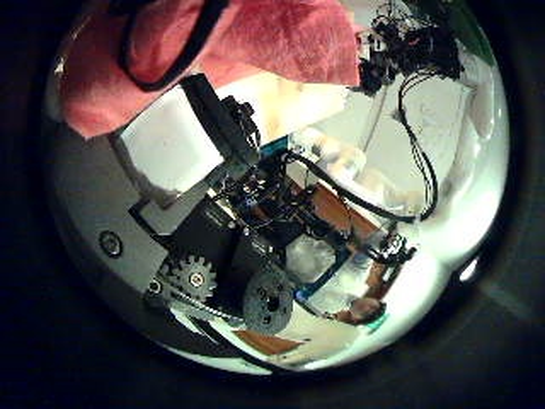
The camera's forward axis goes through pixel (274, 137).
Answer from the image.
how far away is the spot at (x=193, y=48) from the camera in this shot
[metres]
0.174 metres
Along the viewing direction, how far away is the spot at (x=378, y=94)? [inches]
32.9 inches
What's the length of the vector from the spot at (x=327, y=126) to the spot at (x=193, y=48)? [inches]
57.2 inches
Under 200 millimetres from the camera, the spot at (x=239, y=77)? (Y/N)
N
